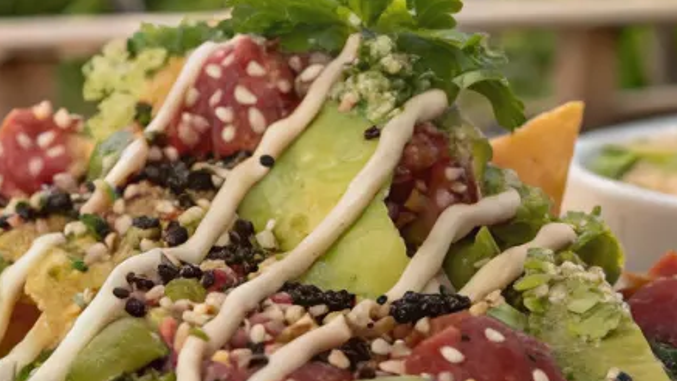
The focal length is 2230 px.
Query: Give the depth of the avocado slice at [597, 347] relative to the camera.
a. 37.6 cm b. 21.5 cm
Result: a.
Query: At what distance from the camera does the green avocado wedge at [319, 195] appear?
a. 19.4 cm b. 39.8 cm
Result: b.
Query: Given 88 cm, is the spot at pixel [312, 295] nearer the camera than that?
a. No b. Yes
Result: b.
